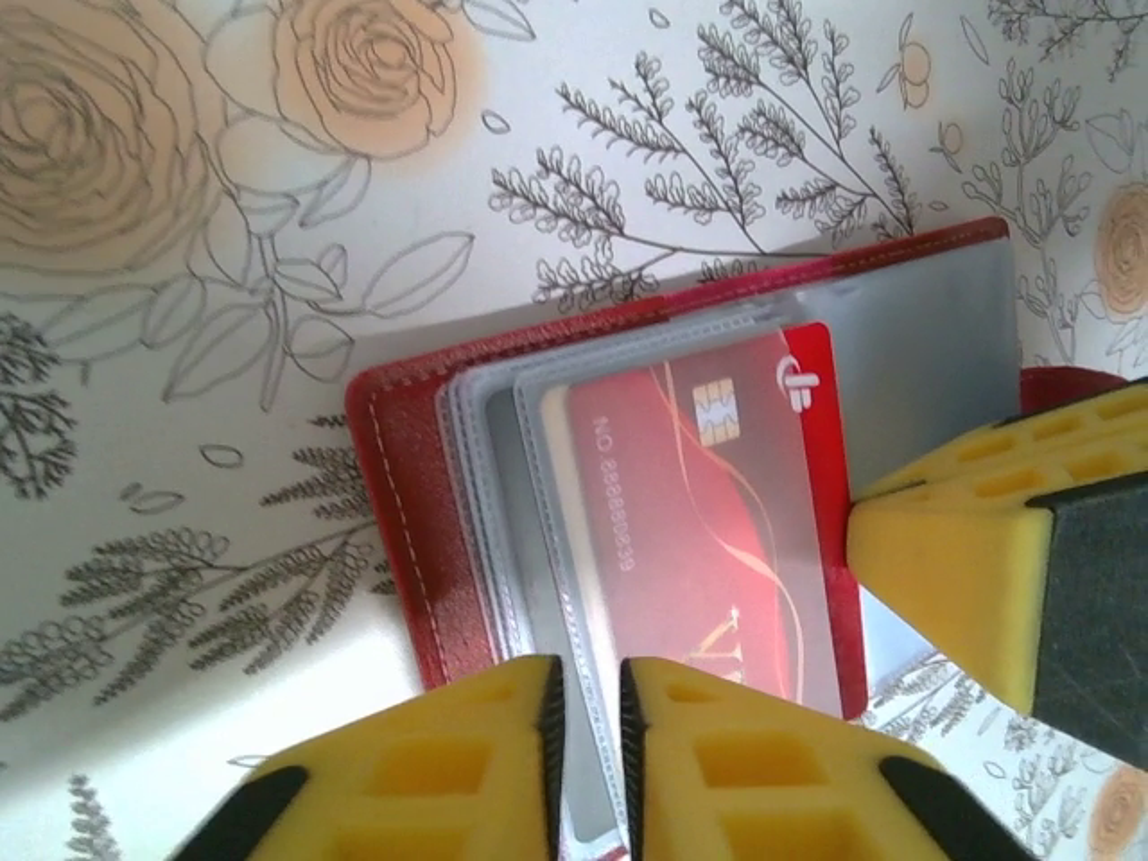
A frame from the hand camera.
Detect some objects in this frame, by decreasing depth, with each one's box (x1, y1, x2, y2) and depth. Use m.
red bank card: [544, 325, 857, 716], 0.124 m
red leather card holder: [346, 219, 1008, 716], 0.105 m

